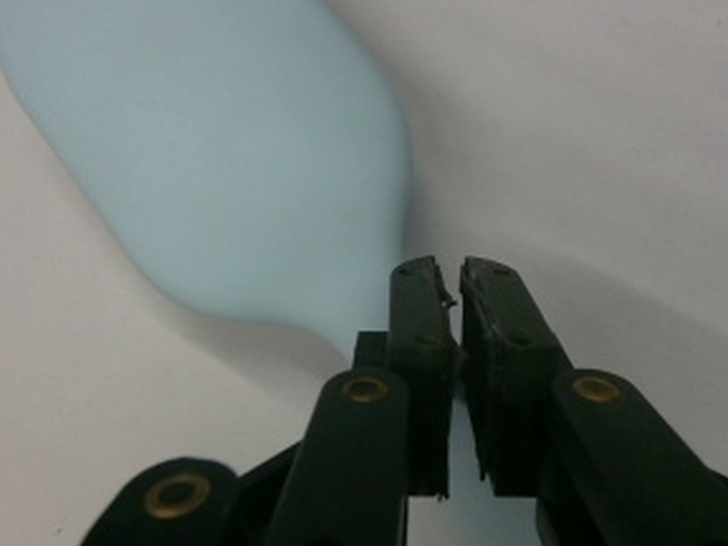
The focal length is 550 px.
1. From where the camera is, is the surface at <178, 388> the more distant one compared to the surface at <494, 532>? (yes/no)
Yes.
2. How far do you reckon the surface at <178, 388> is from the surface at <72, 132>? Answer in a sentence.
In the real scene, the surface at <178, 388> and the surface at <72, 132> are separated by 2.8 inches, point to point.
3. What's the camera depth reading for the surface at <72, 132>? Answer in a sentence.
The image puts the surface at <72, 132> at a depth of 4.7 inches.
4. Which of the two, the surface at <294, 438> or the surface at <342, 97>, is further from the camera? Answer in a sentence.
Between the surface at <342, 97> and the surface at <294, 438>, the one that lies farther from the camera is the surface at <294, 438>.
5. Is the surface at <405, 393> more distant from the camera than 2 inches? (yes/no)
Yes.
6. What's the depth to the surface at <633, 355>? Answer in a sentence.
The estimated depth of the surface at <633, 355> from the camera is 5.1 inches.
